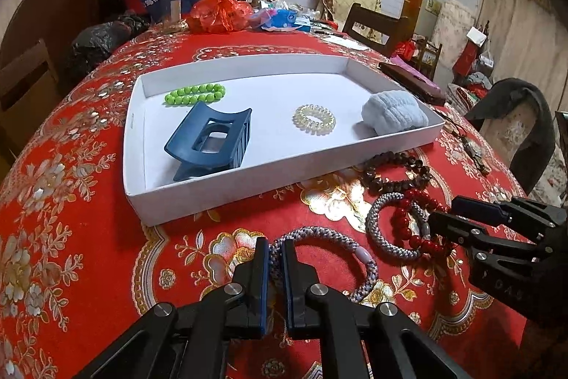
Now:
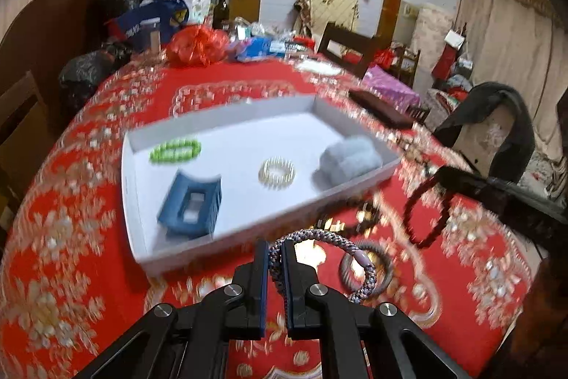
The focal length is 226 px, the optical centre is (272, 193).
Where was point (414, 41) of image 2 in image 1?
[436, 35]
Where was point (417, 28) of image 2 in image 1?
[439, 22]
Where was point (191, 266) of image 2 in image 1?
[205, 215]
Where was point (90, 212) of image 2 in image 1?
[87, 156]
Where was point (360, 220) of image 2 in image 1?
[410, 177]
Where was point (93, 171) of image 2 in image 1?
[97, 118]
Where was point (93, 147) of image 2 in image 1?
[101, 97]
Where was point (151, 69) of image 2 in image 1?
[170, 36]
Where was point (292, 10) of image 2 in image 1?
out of view
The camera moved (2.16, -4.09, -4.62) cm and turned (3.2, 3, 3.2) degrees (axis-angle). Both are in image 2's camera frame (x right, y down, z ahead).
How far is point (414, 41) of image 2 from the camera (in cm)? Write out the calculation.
In image 1: (436, 35)
Lens distortion: too large to triangulate
Estimated depth ≈ 235.0 cm
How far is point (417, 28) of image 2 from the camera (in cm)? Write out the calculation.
In image 1: (439, 22)
Lens distortion: too large to triangulate
Estimated depth ≈ 221.7 cm
